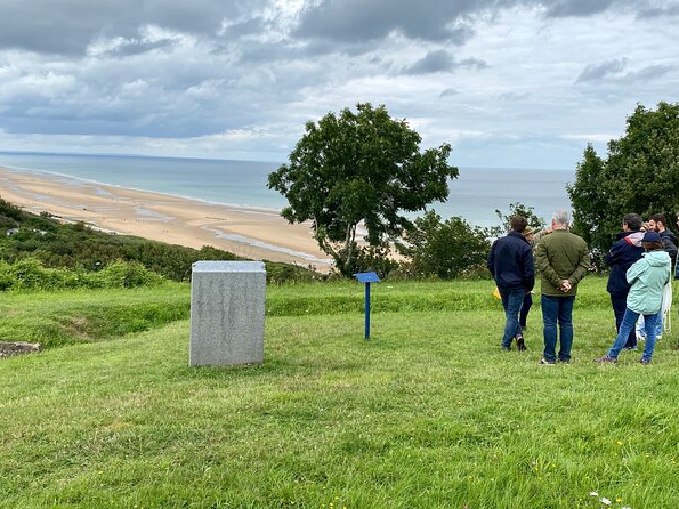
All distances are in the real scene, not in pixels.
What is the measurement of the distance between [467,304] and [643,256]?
7780 mm

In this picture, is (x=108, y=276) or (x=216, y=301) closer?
(x=216, y=301)

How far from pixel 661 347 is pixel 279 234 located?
139 feet

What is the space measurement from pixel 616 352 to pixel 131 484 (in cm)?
571

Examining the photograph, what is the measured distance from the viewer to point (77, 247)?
33057mm

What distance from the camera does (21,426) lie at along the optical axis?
5279 millimetres

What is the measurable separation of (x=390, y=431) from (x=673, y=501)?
1.92 meters

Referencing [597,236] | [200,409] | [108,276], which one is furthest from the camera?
[597,236]

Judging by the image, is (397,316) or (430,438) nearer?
(430,438)

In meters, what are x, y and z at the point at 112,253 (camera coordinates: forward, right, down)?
(30.36, -11.11, -0.03)

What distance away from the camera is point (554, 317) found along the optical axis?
755 cm

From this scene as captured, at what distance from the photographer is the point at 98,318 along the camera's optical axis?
14.0m

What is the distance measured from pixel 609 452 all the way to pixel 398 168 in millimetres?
21081

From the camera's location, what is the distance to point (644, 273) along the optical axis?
288 inches

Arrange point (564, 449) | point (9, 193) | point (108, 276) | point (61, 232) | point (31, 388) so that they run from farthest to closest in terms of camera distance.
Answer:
point (9, 193) > point (61, 232) > point (108, 276) > point (31, 388) > point (564, 449)

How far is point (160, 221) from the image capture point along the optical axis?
5522 cm

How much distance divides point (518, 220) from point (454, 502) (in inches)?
202

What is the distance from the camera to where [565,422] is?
475cm

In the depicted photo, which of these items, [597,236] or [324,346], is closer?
[324,346]

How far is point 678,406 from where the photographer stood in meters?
5.01

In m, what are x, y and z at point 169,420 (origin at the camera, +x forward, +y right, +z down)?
(5.19, -1.42, 1.39)

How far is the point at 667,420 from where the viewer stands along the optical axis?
470cm

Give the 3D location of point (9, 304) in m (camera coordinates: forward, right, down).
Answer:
(14.98, -7.96, 1.20)
